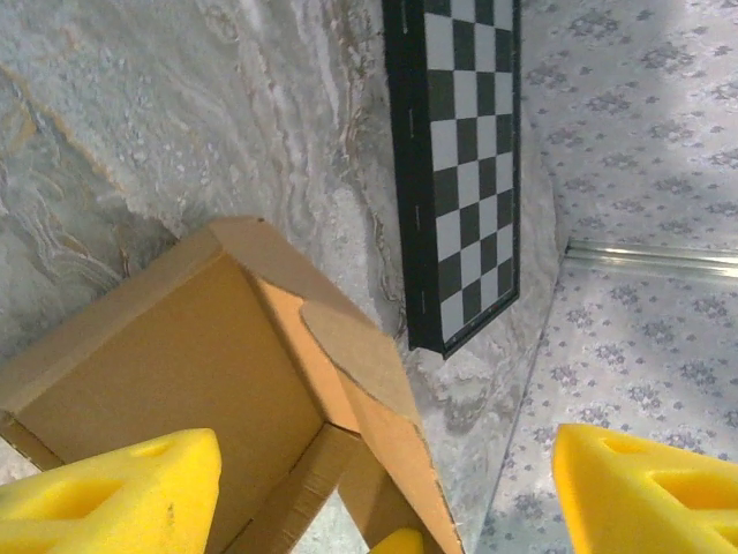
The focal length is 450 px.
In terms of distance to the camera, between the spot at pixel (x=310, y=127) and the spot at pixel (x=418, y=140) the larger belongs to the spot at pixel (x=418, y=140).
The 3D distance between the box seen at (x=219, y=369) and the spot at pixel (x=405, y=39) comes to two hundred eighty-five millimetres.
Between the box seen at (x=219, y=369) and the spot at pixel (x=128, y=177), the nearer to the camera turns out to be the spot at pixel (x=128, y=177).
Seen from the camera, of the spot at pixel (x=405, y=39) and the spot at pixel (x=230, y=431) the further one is the spot at pixel (x=405, y=39).
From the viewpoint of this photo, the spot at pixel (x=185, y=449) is eighty millimetres away.
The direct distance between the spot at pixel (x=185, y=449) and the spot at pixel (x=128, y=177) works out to one hundred ninety-seven millimetres.
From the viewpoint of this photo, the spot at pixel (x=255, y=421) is three hundred sixteen millimetres away.
